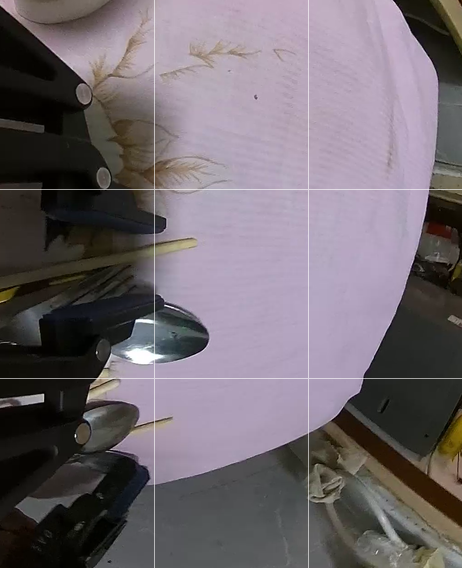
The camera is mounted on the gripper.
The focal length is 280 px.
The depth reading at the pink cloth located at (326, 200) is 0.160 m.
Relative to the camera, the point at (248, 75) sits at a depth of 0.107 m.
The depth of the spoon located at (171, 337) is 0.136 m.
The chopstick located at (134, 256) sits 0.121 m from the camera.
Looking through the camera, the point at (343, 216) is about 0.172 m away.
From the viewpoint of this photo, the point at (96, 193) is 0.070 m away.
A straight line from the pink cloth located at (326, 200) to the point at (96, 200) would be 0.135 m long.
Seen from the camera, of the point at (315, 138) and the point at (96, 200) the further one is the point at (315, 138).
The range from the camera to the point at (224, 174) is 0.125 m.
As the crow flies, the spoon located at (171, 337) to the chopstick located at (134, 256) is 0.044 m.
